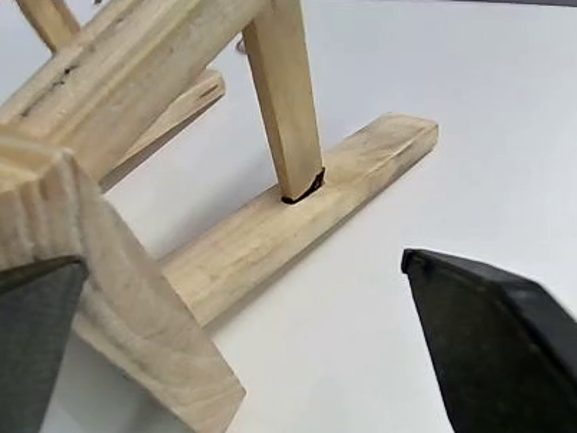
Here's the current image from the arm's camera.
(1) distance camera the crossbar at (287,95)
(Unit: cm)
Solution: 18.7
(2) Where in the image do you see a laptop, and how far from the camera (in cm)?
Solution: Not in frame
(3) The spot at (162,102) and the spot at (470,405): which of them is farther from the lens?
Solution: spot at (162,102)
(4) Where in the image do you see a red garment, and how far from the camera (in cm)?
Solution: Can't see any red garment
